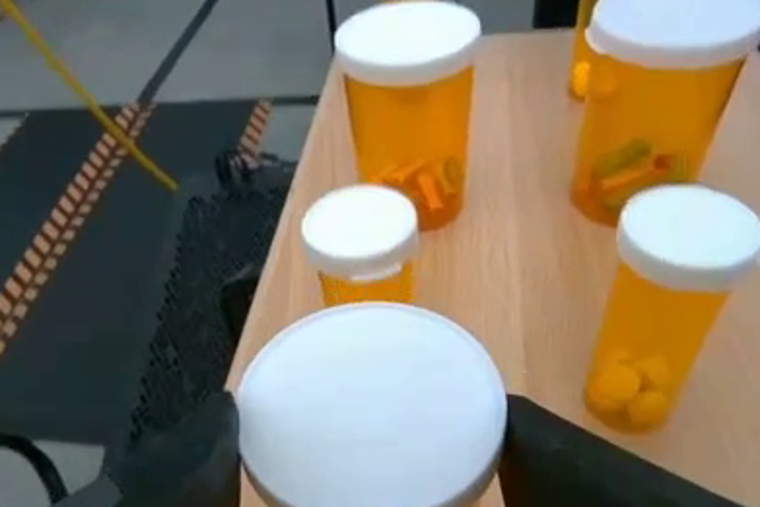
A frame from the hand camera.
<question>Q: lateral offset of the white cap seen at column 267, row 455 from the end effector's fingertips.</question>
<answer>left 17 mm</answer>
